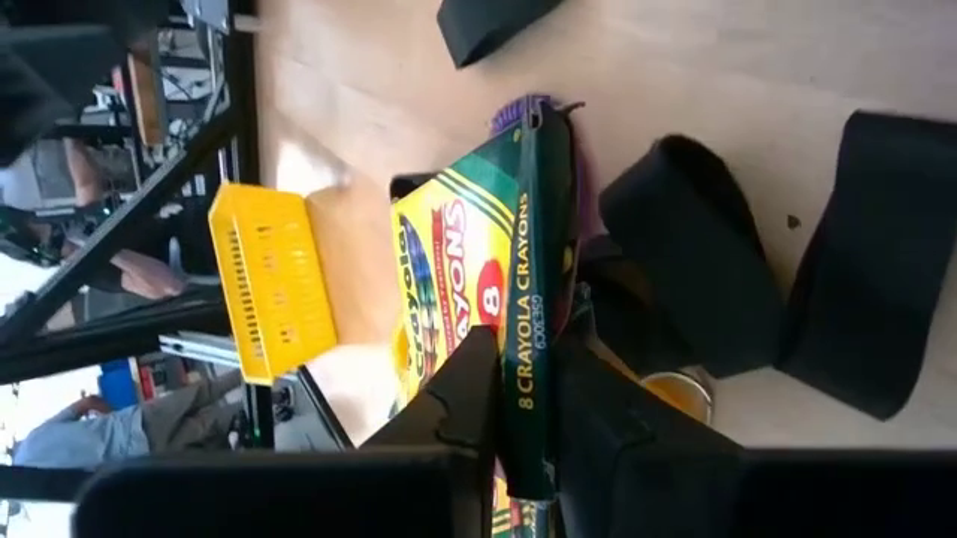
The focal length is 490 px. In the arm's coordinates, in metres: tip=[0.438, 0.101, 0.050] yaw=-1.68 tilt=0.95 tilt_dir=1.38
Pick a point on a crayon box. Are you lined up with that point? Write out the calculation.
Crayon box: pixel (515, 284)
Going straight down, the gripper lands at: (656, 302)
Error right in the image ≈ 0.010 m (measured in the arm's xy plane; from this camera angle, the point appears left of the landing spot)
Error up in the image ≈ 0.020 m
Image right, in the arm's axes = (cos(yaw), sin(yaw)) = (cos(-1.68), sin(-1.68)) = (-0.109, -0.994)
Image up, in the arm's axes = (-sin(yaw), cos(yaw)) = (0.994, -0.109)
Move = error right × image right + error up × image up = 0.010 × (-0.109, -0.994) + 0.020 × (0.994, -0.109) = (0.019, -0.012) m
Target = tip + move = (0.438, 0.101) + (0.019, -0.012) = (0.457, 0.089) m
Length of the move = √(0.019² + (-0.012)²) = 0.022 m
Lined up (within 0.02 m)? 0.022 ≥ 0.02, so no
